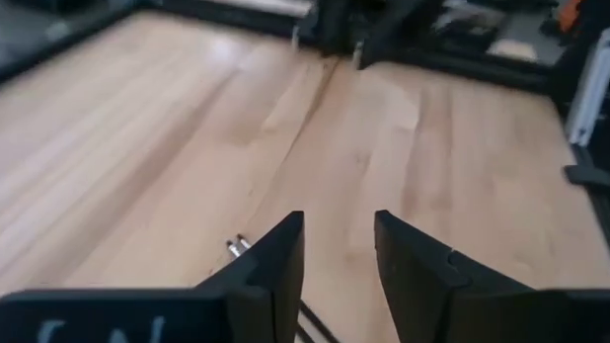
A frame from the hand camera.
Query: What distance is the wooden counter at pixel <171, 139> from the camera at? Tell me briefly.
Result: That's 37.2 centimeters.
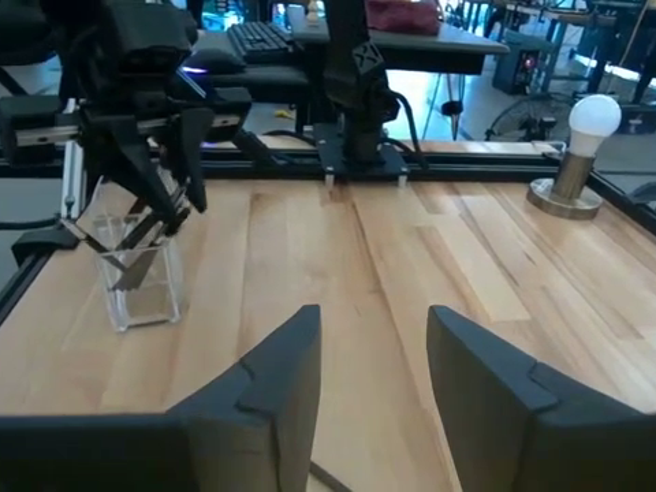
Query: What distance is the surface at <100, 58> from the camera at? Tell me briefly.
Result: That's 31.0 centimeters.
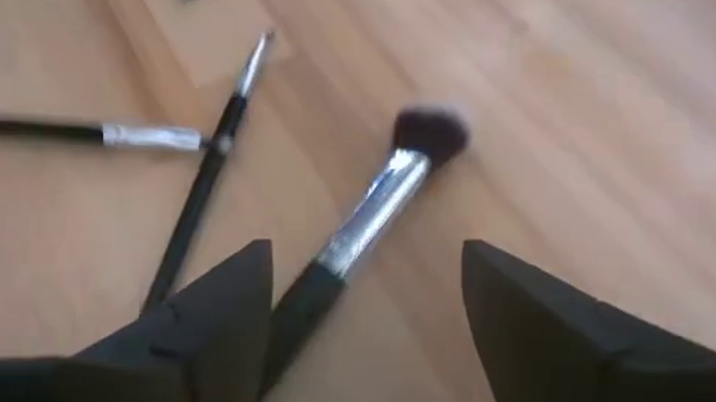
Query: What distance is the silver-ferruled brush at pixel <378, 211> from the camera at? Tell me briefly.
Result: That's 14.4 centimeters.
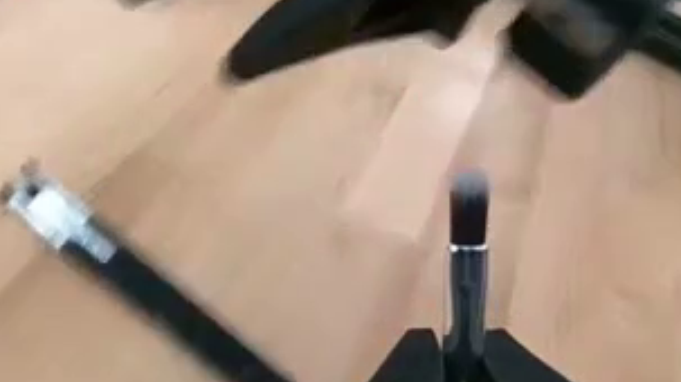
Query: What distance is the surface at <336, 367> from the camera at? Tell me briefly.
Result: That's 28.2 centimeters.
